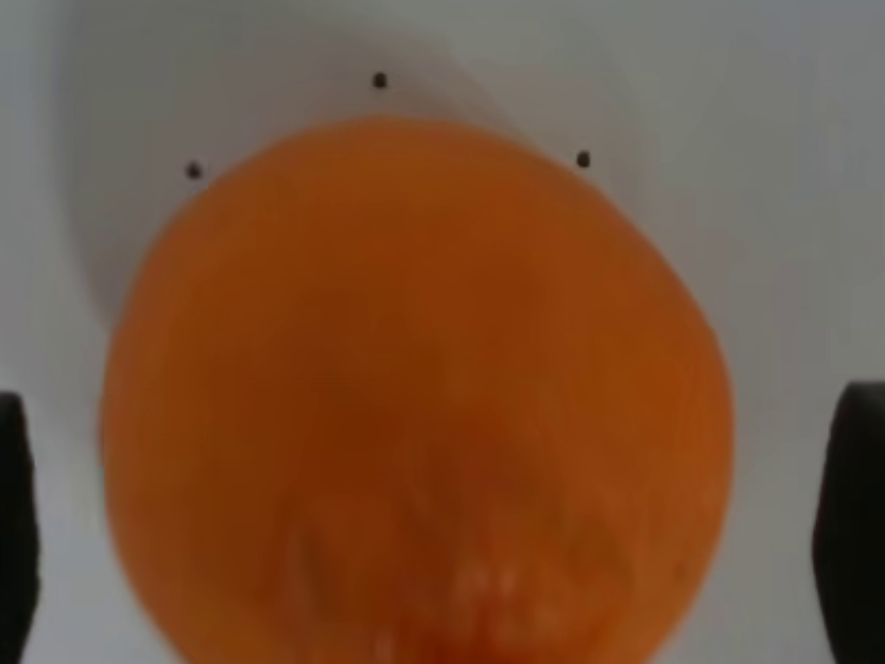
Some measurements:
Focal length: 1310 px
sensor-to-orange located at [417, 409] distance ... 14.5 centimeters.
